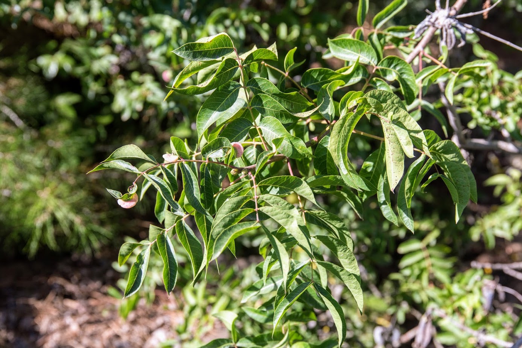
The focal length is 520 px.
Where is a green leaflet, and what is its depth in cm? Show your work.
Position in the image: (342, 149)
Edges: (342, 117), (352, 187)
Size in the image = √((352 - 342)² + (187 - 117)²) = 71 px
True size ≈ 5.2 cm
Distance = focal length · true size / size in the image = 520 · 5.2 / 71 = 38.1 cm
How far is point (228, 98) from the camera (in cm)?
42.2
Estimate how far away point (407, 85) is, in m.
0.476
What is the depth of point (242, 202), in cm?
38.3
